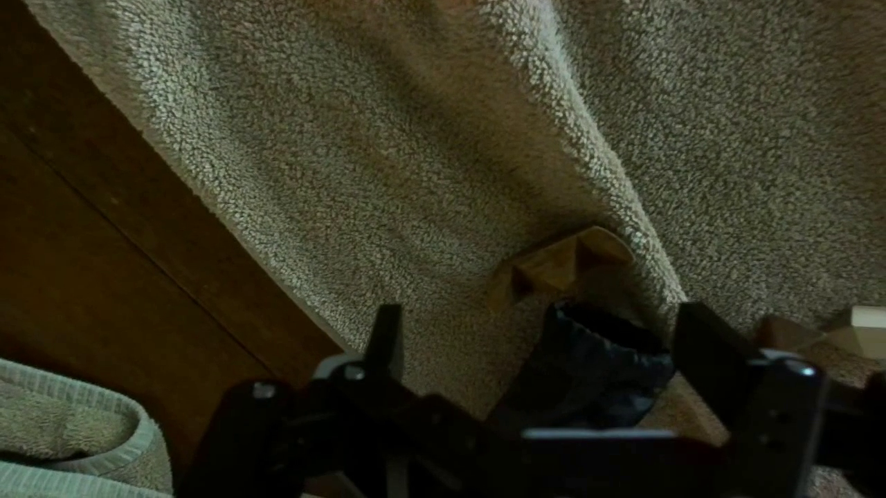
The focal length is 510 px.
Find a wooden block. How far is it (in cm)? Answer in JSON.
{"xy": [554, 269], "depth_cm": 25.3}
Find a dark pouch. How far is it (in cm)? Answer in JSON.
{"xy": [581, 377], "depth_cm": 24.3}
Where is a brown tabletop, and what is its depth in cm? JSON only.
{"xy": [90, 297], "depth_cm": 29.1}
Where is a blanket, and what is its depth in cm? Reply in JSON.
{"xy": [430, 180], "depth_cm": 25.6}
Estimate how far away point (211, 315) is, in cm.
29.4
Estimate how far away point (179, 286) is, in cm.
28.7
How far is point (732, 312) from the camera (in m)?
0.283
